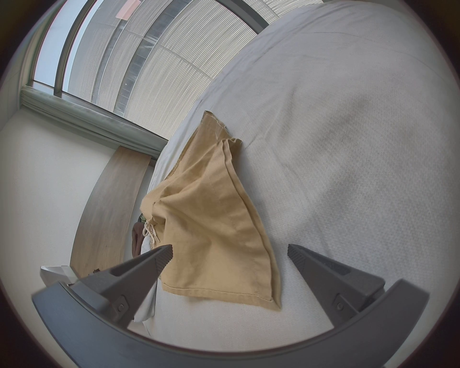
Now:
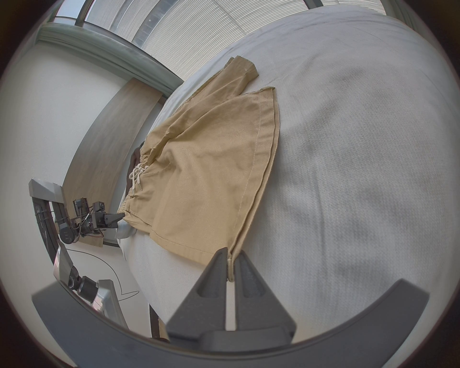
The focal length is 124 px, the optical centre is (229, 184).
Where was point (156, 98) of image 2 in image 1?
[145, 162]
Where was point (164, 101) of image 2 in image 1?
[154, 163]
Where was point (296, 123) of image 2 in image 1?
[302, 215]
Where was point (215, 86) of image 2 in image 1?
[192, 157]
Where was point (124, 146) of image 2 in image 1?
[125, 216]
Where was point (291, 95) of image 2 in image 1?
[284, 166]
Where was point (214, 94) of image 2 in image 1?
[193, 170]
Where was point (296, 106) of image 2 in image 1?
[296, 184]
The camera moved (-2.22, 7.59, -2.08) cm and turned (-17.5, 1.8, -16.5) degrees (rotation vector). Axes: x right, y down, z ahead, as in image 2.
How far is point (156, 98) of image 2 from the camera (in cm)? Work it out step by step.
In image 1: (145, 162)
Lens distortion: too large to triangulate
Estimated depth ≈ 99.4 cm
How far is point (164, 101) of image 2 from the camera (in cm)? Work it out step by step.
In image 1: (154, 163)
Lens distortion: too large to triangulate
Estimated depth ≈ 108.1 cm
